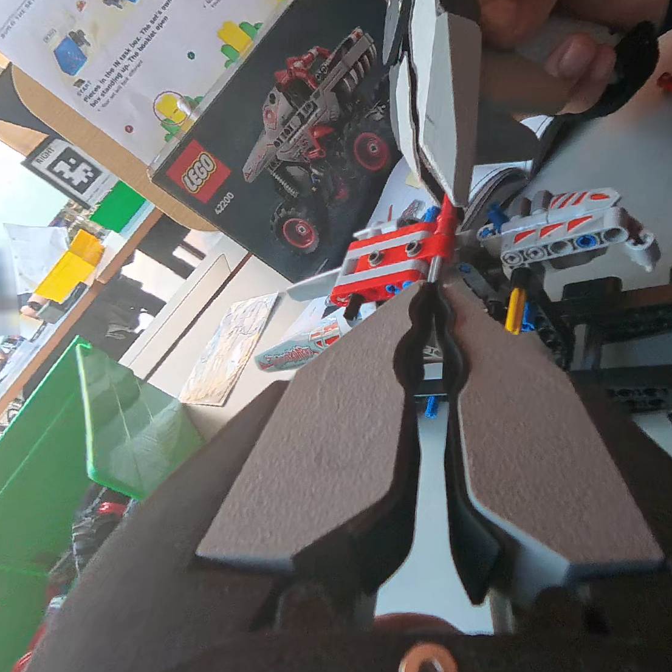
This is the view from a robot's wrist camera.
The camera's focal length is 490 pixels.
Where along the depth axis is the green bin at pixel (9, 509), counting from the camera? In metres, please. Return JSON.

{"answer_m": 0.481}

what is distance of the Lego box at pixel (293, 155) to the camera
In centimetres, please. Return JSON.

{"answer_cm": 36.8}

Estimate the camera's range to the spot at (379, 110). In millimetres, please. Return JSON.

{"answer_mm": 374}

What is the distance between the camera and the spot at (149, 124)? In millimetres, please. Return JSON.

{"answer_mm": 482}

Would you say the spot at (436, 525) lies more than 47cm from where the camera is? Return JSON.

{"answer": false}

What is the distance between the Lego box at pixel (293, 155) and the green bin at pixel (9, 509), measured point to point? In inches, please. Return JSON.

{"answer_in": 15.1}

